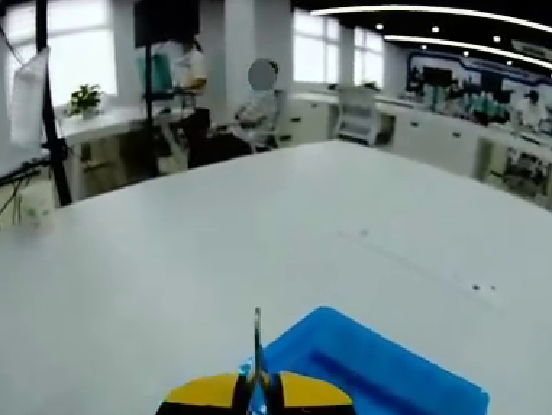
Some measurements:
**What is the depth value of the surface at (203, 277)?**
approximately 36.5 centimeters

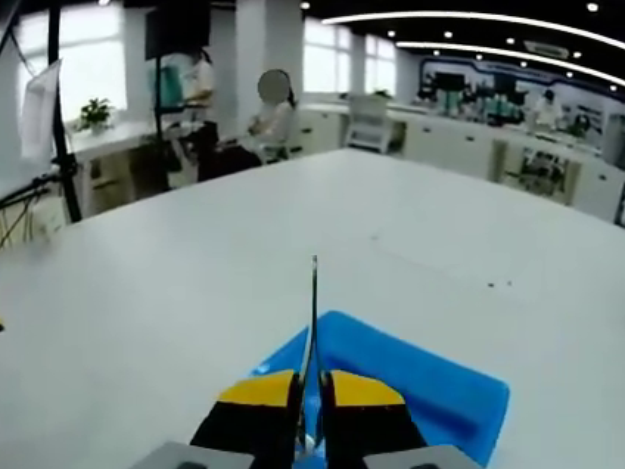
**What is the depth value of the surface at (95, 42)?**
approximately 269.3 centimeters

